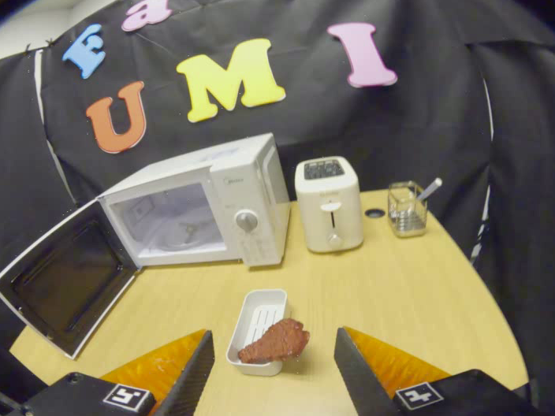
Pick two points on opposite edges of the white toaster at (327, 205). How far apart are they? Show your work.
Physical size ≈ 12.1 cm
Endpoints: (299, 210), (360, 200)
Apparent size = √((360 − 299)² + (210 − 200)²) = 62 px
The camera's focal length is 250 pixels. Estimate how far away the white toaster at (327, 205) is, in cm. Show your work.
Distance from the camera = focal length × physical size / apparent size = 250 × 12.1 / 62 = 48.8 cm
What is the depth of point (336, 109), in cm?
69.9
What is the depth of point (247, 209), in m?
0.441
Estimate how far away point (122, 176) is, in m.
0.934
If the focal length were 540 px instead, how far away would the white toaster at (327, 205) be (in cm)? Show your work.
Distance from the camera = focal length × physical size / apparent size = 540 × 12.1 / 62 = 105.4 cm
